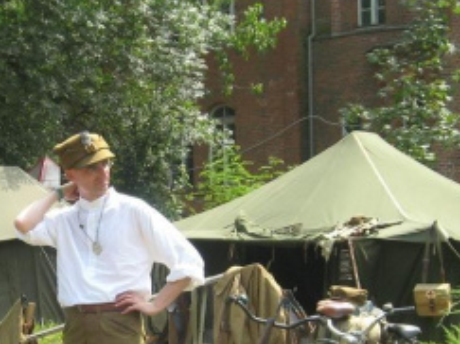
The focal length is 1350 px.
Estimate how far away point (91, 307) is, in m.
5.60
